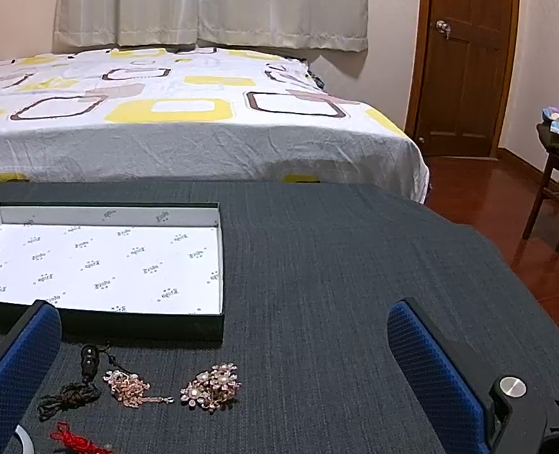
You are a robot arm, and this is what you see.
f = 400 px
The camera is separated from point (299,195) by 0.659 m.
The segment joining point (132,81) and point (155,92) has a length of 0.225 m.
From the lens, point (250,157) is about 0.720 m away.
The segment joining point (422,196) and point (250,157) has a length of 0.369 m.
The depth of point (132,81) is 1.081 m.
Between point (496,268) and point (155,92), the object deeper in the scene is point (155,92).
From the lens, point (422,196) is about 0.794 m away.
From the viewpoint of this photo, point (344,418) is 0.293 m away.
